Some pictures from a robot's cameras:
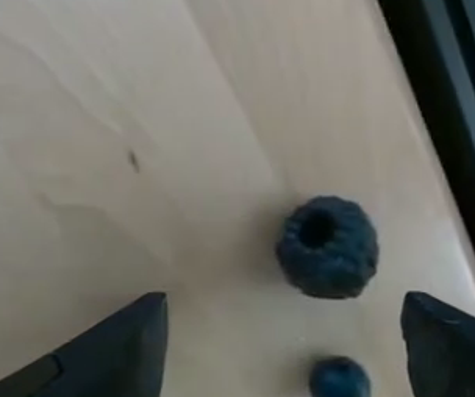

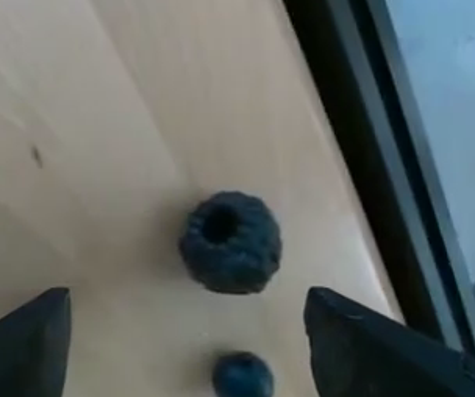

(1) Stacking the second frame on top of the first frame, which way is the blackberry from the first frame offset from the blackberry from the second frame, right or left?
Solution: right
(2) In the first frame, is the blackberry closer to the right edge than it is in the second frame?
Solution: yes
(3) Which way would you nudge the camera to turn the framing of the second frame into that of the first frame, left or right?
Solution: left
